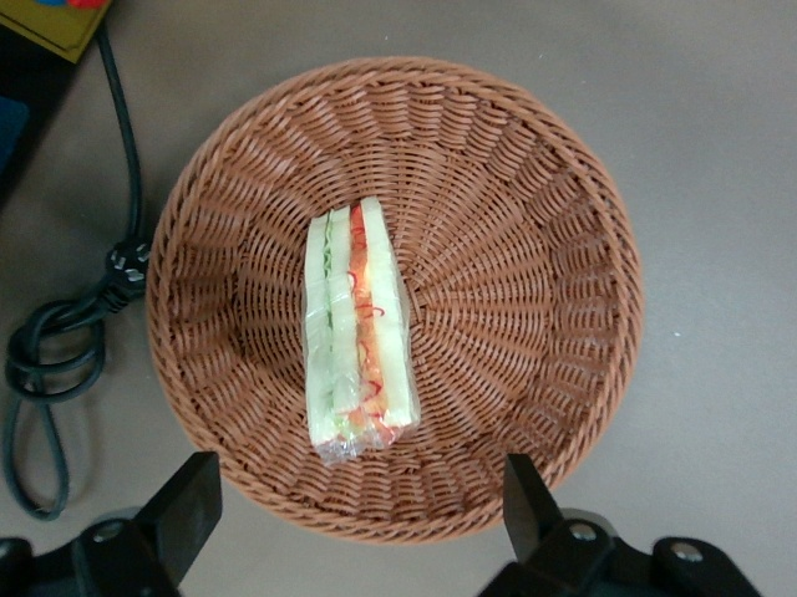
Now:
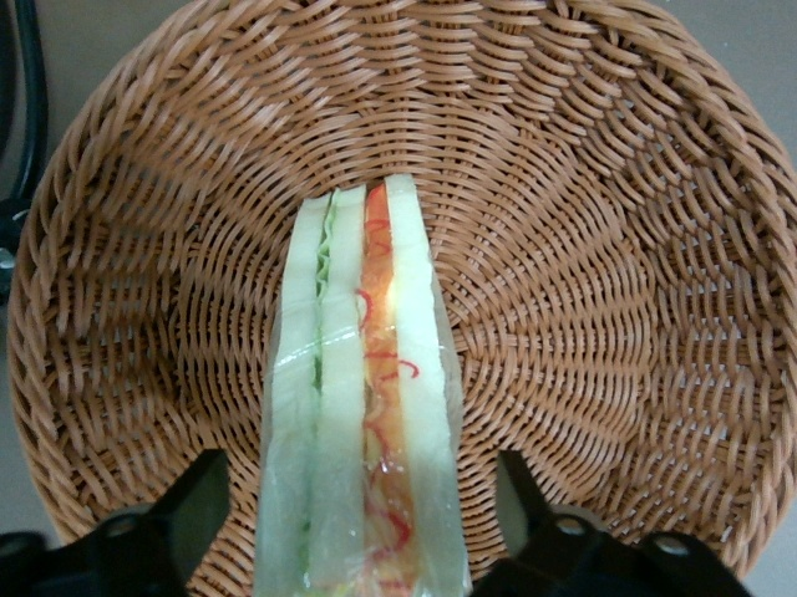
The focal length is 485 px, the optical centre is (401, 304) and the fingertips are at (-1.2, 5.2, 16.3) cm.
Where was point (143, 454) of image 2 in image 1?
[228, 389]
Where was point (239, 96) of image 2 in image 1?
[265, 159]
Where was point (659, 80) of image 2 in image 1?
[519, 124]
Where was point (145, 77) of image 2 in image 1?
[212, 160]
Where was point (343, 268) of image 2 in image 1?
[339, 259]
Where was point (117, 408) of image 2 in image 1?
[210, 361]
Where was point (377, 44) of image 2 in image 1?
[347, 117]
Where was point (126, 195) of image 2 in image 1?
[204, 229]
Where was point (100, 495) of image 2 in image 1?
[208, 413]
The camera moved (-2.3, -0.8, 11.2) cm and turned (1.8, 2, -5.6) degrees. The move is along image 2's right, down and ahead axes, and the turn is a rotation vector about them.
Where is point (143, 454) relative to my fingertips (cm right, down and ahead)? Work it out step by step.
Same point in image 1: (228, 389)
Lens distortion: small
Corrected for the turn = (228, 389) rotated by (-1.8, -2, 5.6) degrees = (199, 388)
Shift in y = 388 - 454 = -66 px
Pixels from centre = 388 - 304 = 84 px
Depth = (focal length · move down - pixels from centre · move ahead) / shift = (485 · (-0.8) - 84 · 11.2) / (-66) = (-388 - 940.8) / (-66) = -1328.8 / (-66) = 20.1 cm
Right of the camera ≈ -10.8 cm
Down from the camera ≈ 6.3 cm
From the fingertips = (right, down, depth) - fingertips = (-10.8, 6.3, 20.1) - (-1.2, 5.2, 16.3) = (-9.6, 1.1, 3.8) cm
Between the fingers? no
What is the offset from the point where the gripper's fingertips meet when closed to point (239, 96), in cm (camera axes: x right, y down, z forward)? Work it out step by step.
Same point in image 1: (265, 159)
Lens distortion: small
Corrected for the turn = (265, 159) rotated by (-1.8, -2, 5.6) degrees = (262, 161)
Shift in y = 161 - 96 = 65 px
Pixels from centre = 161 - 304 = -143 px
Depth = (focal length · move down - pixels from centre · move ahead) / shift = (485 · (-0.8) - (-143) · 11.2) / 65 = (-388 - (-1601.6)) / 65 = 1213.6 / 65 = 18.7 cm
Right of the camera ≈ -6.3 cm
Down from the camera ≈ -8.1 cm
From the fingertips = (right, down, depth) - fingertips = (-6.3, -8.1, 18.7) - (-1.2, 5.2, 16.3) = (-5.1, -13.3, 2.4) cm
Between the fingers? no
